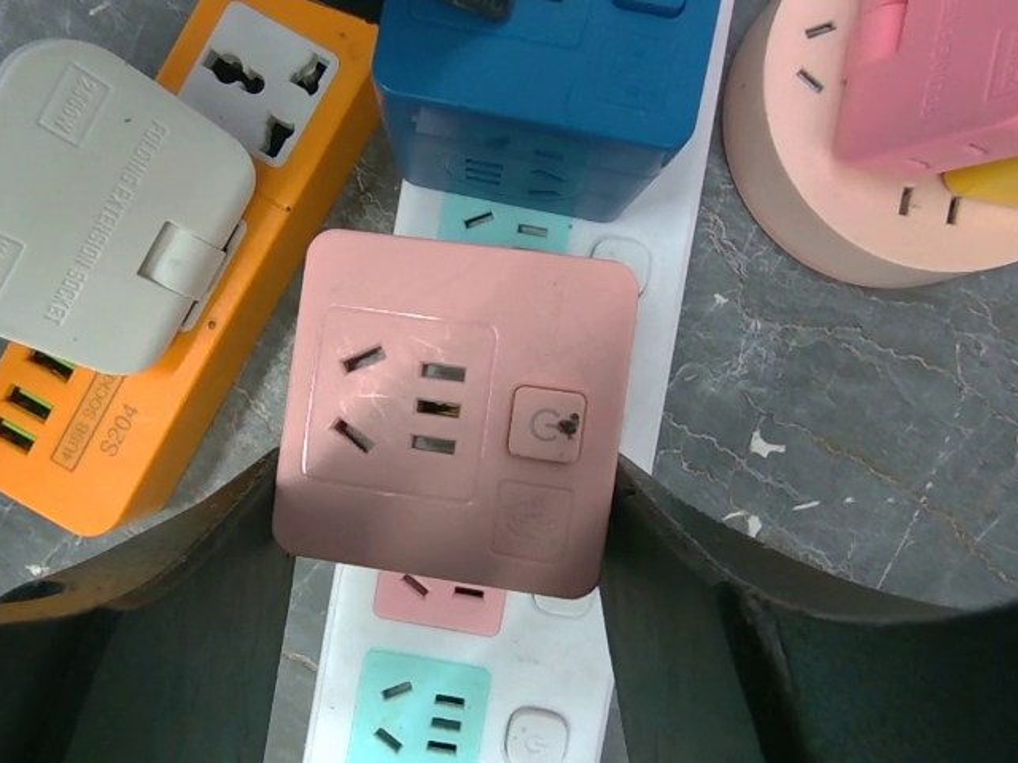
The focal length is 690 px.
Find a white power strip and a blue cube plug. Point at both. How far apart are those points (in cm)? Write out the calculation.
White power strip: pixel (528, 676), depth ~ 18.0 cm
Blue cube plug: pixel (538, 102), depth ~ 12.1 cm
Offset in the image plane ~ 12.7 cm
Depth offset = 18.0 - 12.1 = 5.9 cm
Total distance = sqrt(offset in the image plane**2 + depth offset**2) = sqrt(12.7**2 + 5.9**2) = 14.0 cm
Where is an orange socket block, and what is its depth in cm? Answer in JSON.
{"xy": [78, 437], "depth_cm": 18.1}
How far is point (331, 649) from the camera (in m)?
0.181
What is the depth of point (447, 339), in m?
0.121
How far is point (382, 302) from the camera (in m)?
0.122
